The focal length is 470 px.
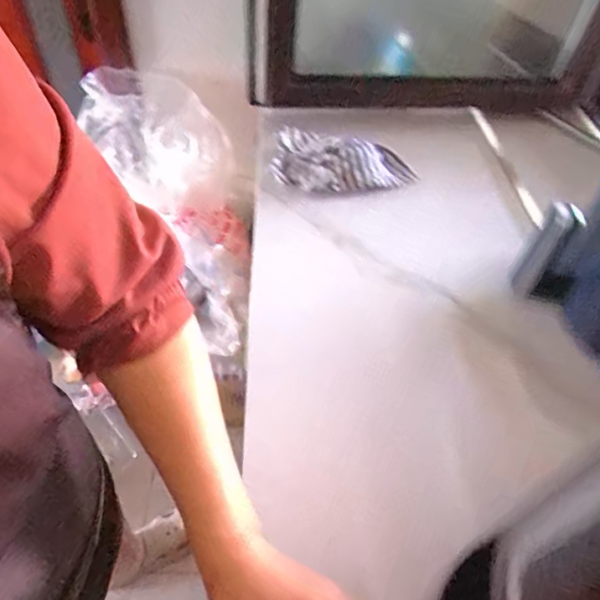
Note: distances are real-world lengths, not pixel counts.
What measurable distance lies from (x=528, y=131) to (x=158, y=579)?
1237 millimetres

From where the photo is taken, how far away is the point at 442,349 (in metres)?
0.593

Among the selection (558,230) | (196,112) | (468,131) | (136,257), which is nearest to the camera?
(136,257)

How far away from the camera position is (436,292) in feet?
1.867

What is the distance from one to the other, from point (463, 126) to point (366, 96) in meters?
0.182

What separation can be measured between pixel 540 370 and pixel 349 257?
0.271 meters

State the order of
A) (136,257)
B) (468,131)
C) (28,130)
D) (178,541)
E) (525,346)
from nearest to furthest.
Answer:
(28,130) < (136,257) < (525,346) < (468,131) < (178,541)

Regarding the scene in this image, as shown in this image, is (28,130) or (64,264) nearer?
(28,130)

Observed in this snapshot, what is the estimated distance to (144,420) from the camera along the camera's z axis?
319mm

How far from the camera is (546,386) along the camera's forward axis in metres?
0.559

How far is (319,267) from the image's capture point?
64.2 cm

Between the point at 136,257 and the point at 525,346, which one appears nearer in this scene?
the point at 136,257

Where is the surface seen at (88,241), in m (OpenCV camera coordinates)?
(-0.116, -0.032, 0.255)

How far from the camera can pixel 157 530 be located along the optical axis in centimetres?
114.3

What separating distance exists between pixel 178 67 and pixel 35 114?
2.521 ft

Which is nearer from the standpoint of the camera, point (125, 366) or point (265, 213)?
point (125, 366)

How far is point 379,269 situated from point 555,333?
0.719 ft

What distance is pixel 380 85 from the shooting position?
0.711 meters

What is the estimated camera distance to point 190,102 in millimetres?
984

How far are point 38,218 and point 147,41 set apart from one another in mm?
853

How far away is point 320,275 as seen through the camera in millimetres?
644

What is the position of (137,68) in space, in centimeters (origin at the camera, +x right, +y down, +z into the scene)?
(-33.8, -48.4, 97.1)

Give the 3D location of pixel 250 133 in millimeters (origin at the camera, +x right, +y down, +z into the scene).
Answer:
(-89, -303, 848)
